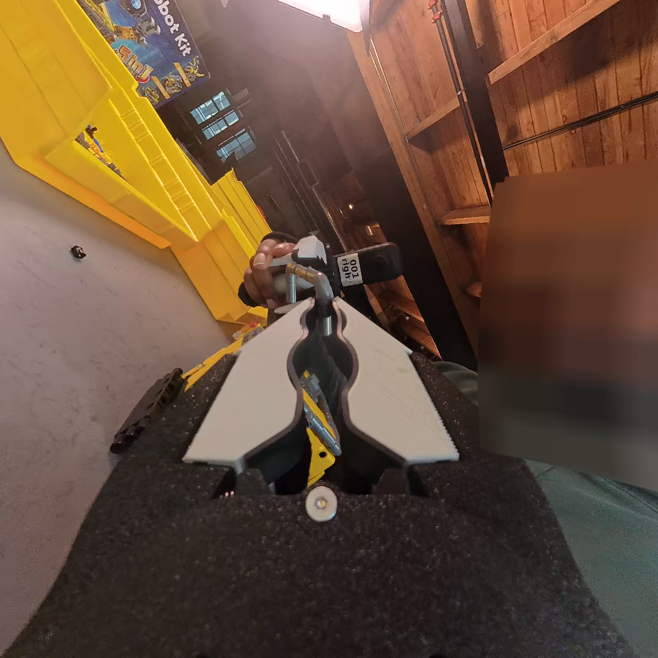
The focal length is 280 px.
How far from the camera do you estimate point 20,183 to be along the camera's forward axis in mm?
220

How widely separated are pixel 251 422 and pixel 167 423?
0.071 feet

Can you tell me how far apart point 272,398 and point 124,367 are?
0.185 m

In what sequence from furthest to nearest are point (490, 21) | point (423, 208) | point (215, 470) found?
point (423, 208) → point (490, 21) → point (215, 470)

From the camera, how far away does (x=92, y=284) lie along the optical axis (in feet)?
0.740

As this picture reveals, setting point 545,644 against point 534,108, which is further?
point 534,108

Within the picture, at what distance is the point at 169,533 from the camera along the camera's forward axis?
0.048 meters

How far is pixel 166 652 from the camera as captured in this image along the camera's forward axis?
3.7 cm

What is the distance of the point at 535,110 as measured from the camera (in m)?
2.444

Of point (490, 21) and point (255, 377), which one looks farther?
point (490, 21)

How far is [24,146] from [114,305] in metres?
0.143

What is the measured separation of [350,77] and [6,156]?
4636mm

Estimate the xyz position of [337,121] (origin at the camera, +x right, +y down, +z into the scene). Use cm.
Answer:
(12.0, -298.0, 395.8)

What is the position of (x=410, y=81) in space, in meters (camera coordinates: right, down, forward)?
(1.000, -3.054, 3.405)

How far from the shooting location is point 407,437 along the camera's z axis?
0.069 meters

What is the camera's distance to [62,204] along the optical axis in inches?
10.03

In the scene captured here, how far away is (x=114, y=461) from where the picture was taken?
15.5 centimetres
